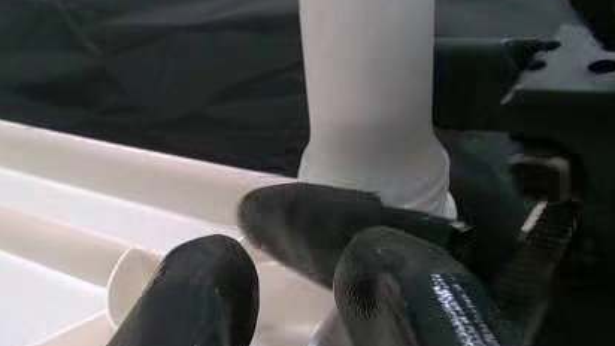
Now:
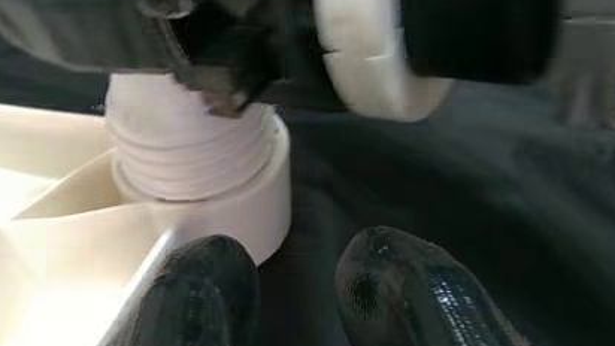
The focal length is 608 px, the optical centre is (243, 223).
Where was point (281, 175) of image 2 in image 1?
hidden
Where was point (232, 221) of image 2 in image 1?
hidden
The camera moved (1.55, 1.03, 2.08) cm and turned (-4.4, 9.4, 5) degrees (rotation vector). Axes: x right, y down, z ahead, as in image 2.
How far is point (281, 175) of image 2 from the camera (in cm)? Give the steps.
Match in image 1: hidden, so can't triangulate
Estimated depth ≈ 19.4 cm
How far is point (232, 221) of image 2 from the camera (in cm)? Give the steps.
Match in image 1: hidden, so can't triangulate
Estimated depth ≈ 18.7 cm
